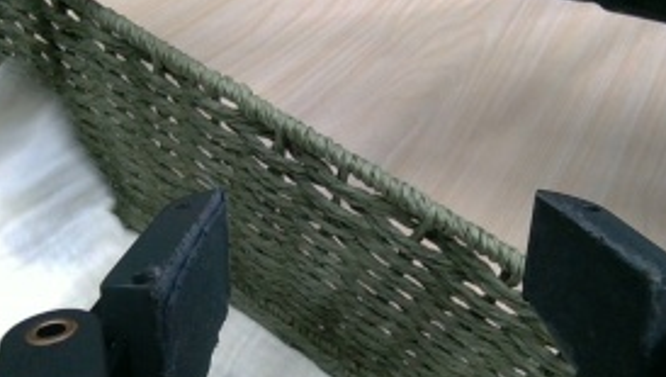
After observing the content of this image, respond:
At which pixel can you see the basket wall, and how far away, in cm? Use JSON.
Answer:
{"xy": [329, 232], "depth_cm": 18.2}

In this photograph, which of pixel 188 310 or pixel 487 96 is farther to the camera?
pixel 487 96

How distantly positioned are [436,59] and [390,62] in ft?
0.120

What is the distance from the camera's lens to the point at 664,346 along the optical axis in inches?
2.73

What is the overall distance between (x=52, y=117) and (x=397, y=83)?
0.217 meters

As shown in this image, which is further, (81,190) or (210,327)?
(81,190)

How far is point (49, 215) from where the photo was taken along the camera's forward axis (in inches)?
9.89

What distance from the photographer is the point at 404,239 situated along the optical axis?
0.162m

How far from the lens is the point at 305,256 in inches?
7.88

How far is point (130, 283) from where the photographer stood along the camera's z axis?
0.226ft

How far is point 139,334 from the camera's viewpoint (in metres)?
0.069

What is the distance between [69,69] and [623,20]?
0.446 metres

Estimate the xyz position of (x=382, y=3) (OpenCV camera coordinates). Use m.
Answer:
(0.040, -0.148, 0.426)

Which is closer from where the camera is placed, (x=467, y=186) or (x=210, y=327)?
(x=210, y=327)

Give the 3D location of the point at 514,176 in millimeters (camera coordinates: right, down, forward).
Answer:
(113, -7, 328)

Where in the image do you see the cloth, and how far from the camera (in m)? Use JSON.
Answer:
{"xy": [1, 195], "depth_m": 0.241}

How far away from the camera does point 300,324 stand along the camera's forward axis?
0.238m

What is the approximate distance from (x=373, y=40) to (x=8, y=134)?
25.0 centimetres

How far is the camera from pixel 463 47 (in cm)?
40.3
